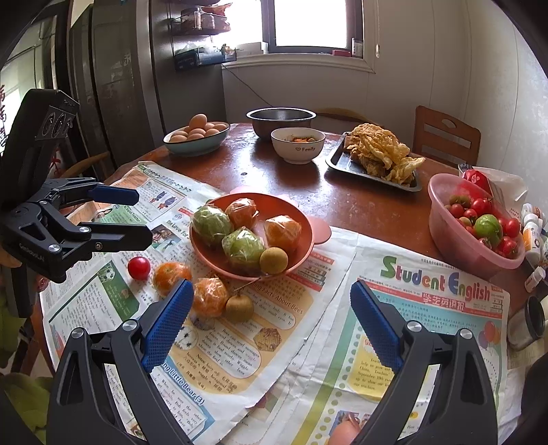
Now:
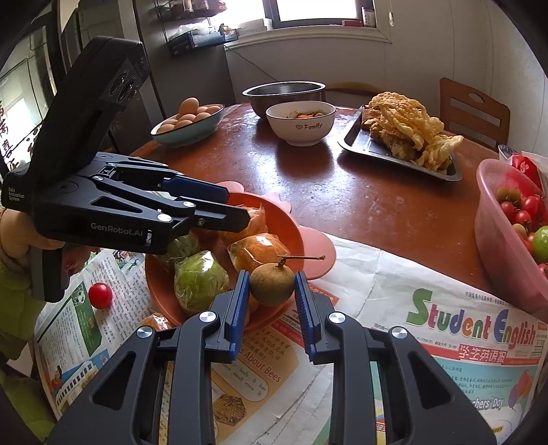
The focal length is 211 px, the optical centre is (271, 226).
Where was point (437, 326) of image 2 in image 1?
[403, 279]
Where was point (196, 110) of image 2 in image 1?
[205, 125]
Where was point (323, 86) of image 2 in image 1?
[314, 115]
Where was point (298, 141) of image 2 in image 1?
[295, 160]
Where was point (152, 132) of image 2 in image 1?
[165, 141]
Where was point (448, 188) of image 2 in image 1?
[410, 196]
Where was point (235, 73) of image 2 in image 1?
[228, 91]
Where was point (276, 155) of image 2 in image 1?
[276, 170]
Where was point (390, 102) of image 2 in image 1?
[368, 132]
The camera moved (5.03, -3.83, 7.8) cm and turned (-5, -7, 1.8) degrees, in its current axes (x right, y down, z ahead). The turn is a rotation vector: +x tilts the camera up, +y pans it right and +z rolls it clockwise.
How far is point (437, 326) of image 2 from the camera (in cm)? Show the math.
In image 1: (403, 279)
Lens distortion: too large to triangulate
Estimated depth ≈ 11.1 cm
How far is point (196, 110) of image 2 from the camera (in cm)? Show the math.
In image 1: (205, 125)
Lens distortion: too large to triangulate
Estimated depth ≈ 43.5 cm
